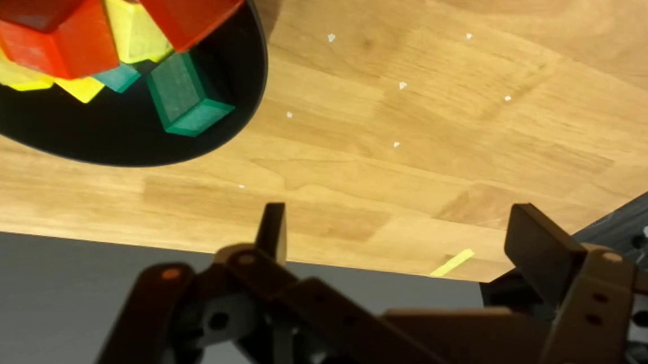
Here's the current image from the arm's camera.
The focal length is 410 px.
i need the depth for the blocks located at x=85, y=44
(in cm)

20.2

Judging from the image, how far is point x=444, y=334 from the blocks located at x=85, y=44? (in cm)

20.7

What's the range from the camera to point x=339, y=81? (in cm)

31.2

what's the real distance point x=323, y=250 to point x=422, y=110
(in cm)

25.9

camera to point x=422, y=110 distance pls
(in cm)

34.7

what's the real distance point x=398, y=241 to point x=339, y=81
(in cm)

29.3

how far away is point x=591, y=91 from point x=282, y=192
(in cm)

29.3

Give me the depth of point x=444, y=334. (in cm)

8.8

